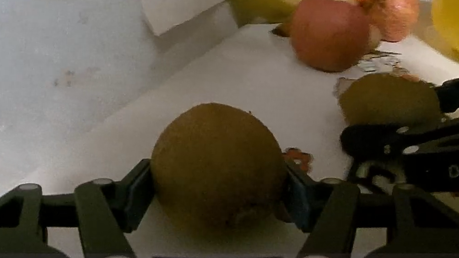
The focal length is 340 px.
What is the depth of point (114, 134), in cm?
19.8
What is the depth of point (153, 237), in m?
0.141
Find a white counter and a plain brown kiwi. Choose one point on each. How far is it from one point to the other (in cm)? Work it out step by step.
White counter: pixel (260, 60), depth ≈ 28.5 cm
Plain brown kiwi: pixel (218, 169), depth ≈ 11.5 cm
Difference across the image ≈ 6.1 cm
Depth difference = 28.5 - 11.5 = 17.0 cm
Total distance = √(difference across the image² + depth difference²) = √(6.1² + 17.0²) = 18.1 cm
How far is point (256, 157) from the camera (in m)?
0.114
